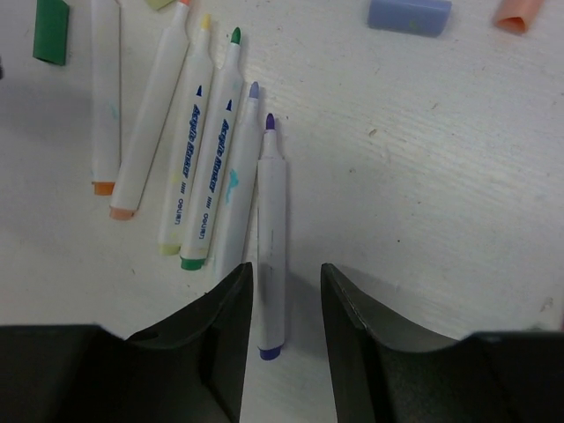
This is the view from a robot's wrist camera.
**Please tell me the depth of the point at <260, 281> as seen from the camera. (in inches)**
6.3

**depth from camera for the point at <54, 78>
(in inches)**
7.0

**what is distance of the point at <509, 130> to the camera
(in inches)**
5.4

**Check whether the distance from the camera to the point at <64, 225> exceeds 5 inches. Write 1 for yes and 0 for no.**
1

